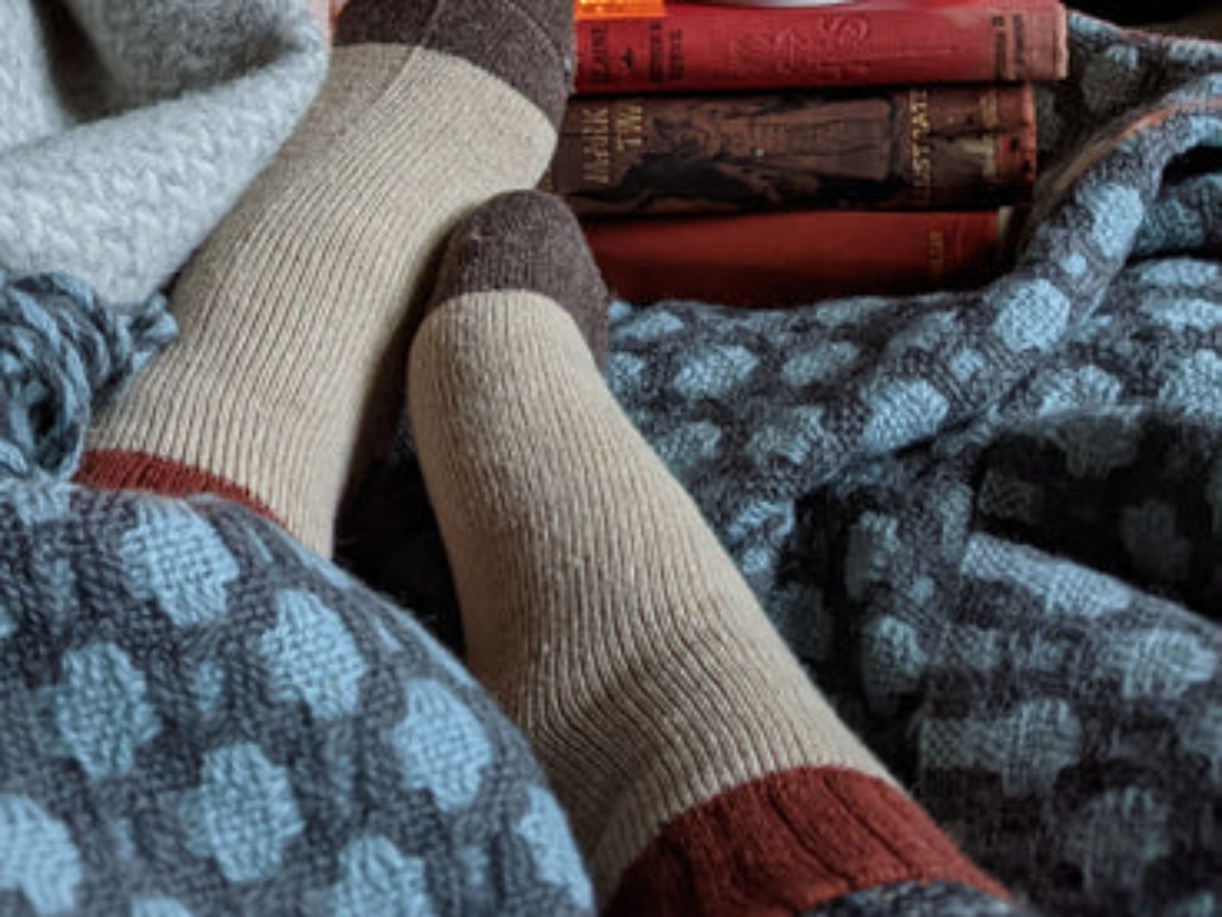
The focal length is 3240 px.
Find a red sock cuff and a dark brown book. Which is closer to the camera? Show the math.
Red sock cuff: at (765, 872), depth ≈ 73.9 cm
Dark brown book: at (798, 151), depth ≈ 106.1 cm
Depths: 73.9 < 106.1
Closer: red sock cuff
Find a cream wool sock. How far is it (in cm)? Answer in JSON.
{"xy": [629, 626], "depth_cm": 83.0}
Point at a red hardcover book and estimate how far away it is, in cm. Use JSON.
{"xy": [841, 41], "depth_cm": 105.9}
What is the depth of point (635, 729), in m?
0.799
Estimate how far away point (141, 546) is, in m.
0.758
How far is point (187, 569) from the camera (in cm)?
75.7
